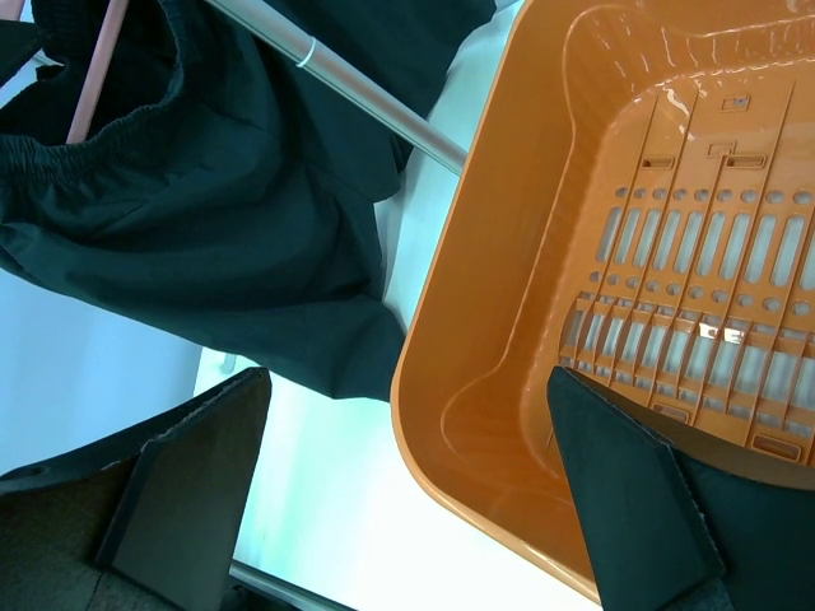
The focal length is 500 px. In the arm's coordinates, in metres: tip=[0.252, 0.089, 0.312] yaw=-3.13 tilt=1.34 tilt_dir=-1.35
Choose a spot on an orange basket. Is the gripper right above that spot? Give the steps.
Orange basket: pixel (627, 242)
Spot straight below the gripper: (677, 452)
Gap right in the picture ~ -0.006 m
Gap up in the picture ~ 0.170 m
Picture right, in the arm's axes = (cos(yaw), sin(yaw)) = (cos(-3.13), sin(-3.13)) = (-1.000, -0.012)
Picture up, in the arm's axes = (-sin(yaw), cos(yaw)) = (0.012, -1.000)
Move = gap right * picture right + gap up * picture up = -0.006 * (-1.000, -0.012) + 0.170 * (0.012, -1.000) = (0.008, -0.170) m
Goal = tip + move = (0.252, 0.089) + (0.008, -0.170) = (0.260, -0.081) m
Distance to move = sqrt(0.008**2 + (-0.170)**2) = 0.170 m
Lined up (within 0.02 m)? 0.170 >= 0.02, so no
